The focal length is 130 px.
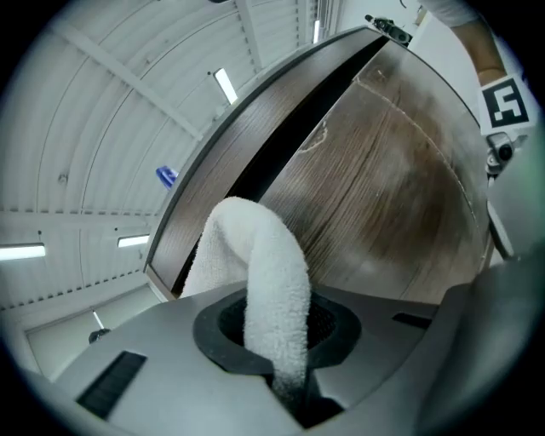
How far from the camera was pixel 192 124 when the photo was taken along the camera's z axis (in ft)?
6.337

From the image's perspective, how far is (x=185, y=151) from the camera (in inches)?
86.79

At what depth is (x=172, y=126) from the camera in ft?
5.300

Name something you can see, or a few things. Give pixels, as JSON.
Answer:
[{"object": "white terry cloth", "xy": [260, 263]}]

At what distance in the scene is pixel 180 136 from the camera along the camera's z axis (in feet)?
6.178

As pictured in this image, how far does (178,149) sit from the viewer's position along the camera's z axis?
2040 mm

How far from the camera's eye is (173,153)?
2.003 meters

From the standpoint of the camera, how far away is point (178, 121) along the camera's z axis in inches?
61.80
